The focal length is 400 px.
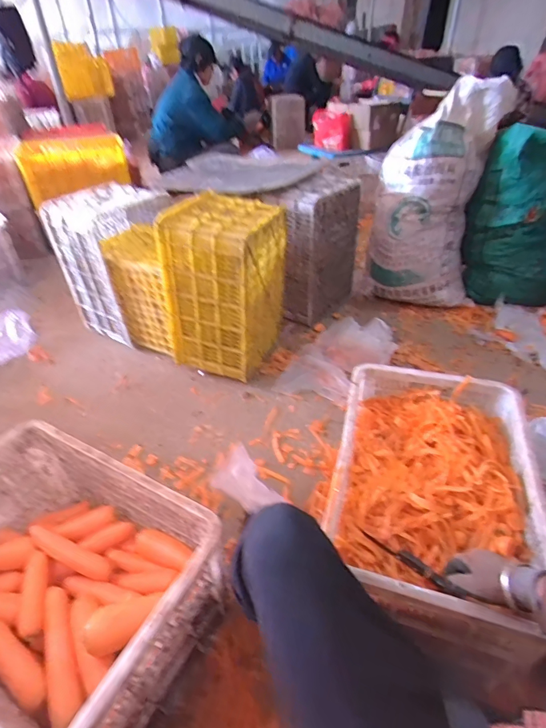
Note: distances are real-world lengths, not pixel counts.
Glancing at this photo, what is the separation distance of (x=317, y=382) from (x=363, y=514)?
23.57 inches

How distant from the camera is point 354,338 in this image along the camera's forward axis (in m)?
1.412

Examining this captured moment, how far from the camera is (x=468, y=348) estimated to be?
1431 millimetres

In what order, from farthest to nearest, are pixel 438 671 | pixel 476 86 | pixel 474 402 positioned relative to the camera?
1. pixel 476 86
2. pixel 474 402
3. pixel 438 671

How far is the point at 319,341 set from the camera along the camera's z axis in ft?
4.702

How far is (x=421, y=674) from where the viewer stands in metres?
0.397

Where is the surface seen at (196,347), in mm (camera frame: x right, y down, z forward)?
(-248, -55, 1308)

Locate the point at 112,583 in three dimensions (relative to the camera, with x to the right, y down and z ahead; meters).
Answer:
(-0.295, 0.405, 0.741)

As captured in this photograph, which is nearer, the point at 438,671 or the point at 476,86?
the point at 438,671

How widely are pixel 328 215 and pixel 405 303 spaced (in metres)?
0.539

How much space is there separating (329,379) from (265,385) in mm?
214

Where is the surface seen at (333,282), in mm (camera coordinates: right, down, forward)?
(241, -322, 1592)

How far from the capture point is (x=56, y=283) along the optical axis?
6.141 feet

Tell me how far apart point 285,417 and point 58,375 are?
820 millimetres

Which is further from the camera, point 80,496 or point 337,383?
point 337,383

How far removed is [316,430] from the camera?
1160 mm

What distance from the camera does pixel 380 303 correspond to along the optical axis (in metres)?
1.713

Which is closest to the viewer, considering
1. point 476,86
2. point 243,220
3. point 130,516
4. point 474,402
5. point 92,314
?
point 130,516

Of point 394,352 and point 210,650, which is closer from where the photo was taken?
point 210,650

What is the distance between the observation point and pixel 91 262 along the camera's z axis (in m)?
1.341

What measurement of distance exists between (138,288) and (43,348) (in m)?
0.505

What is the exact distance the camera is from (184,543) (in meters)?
0.765

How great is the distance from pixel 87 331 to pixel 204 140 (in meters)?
1.488
